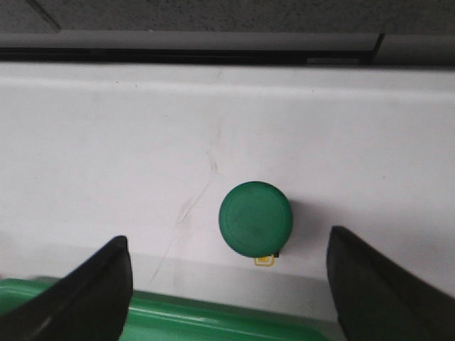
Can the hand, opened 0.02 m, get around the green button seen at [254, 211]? No.
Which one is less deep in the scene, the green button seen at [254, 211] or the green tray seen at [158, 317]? green button
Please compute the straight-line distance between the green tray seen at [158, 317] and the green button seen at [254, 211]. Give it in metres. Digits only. 0.099
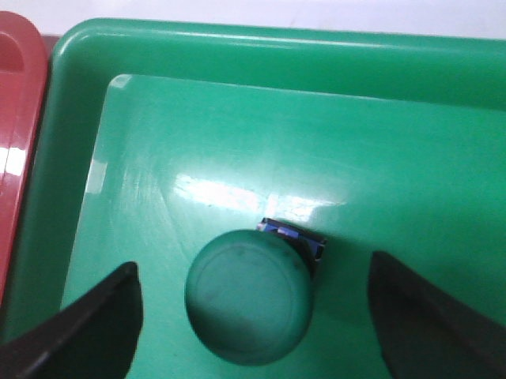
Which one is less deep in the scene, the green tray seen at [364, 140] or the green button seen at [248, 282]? green button
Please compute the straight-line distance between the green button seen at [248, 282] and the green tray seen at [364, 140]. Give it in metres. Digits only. 0.104
